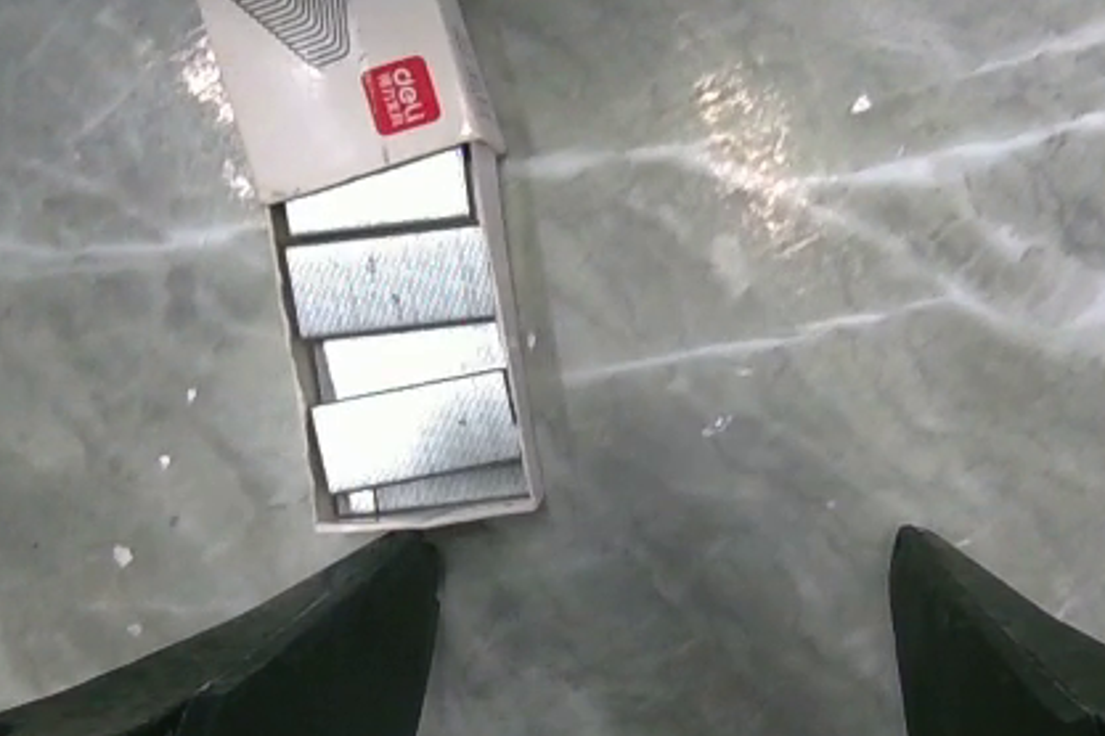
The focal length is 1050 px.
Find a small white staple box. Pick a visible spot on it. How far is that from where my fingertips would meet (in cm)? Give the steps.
Where the fingertips would meet: at (660, 555), depth ≈ 14.9 cm
Small white staple box: at (356, 99), depth ≈ 13.3 cm
Forward = object depth − fingertip depth = 13.3 − 14.9 = -1.6 cm
Right of the fingertips ≈ -3.8 cm
Down from the fingertips ≈ -6.0 cm
Distance = √(forward² + right² + down²) = √((-1.6)² + (-3.8)² + (-6.0)²) = 7.3 cm
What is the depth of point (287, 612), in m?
0.109
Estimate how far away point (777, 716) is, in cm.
15.5
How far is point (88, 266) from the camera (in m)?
0.150
